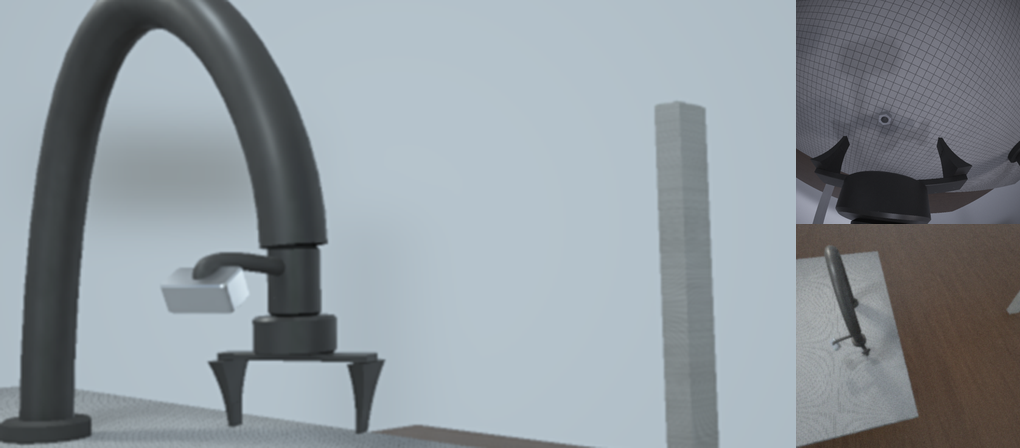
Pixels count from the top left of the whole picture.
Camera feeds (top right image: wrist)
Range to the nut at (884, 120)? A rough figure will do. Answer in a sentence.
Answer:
In camera coordinates, the nut at (884, 120) has a depth of 158 mm.
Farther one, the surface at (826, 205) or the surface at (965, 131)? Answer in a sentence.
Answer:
Comparing the surface at (965, 131) and the surface at (826, 205), the more distant object is the surface at (826, 205).
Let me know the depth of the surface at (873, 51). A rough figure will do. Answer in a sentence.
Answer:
Looking through the camera, the surface at (873, 51) is about 117 mm away.
